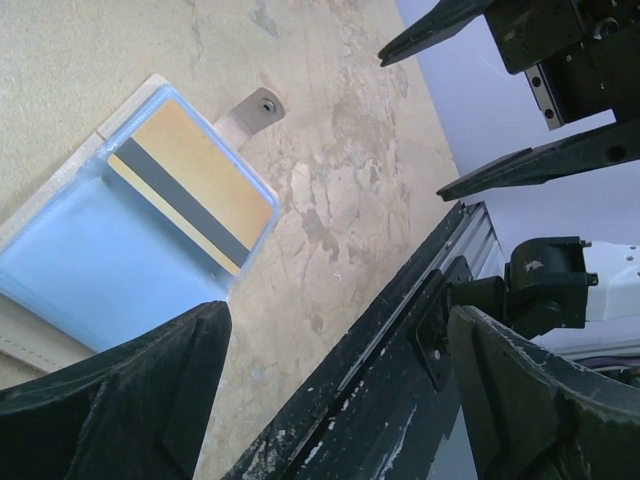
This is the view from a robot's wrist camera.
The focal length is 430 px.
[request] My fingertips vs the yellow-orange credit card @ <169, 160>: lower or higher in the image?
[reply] Lower.
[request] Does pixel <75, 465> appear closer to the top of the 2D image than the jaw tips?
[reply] No.
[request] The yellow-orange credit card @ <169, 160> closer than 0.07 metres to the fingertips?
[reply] No.
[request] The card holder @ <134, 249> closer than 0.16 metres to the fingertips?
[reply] Yes.
